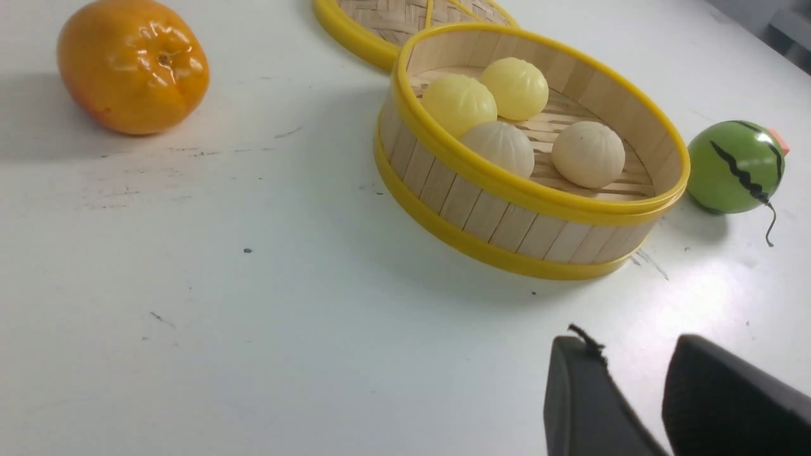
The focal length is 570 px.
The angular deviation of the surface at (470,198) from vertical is 3°.
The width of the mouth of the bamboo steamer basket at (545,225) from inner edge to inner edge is 21.1 centimeters.
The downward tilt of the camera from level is 41°.
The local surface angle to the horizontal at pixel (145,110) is 87°.
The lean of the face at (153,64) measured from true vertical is 38°.
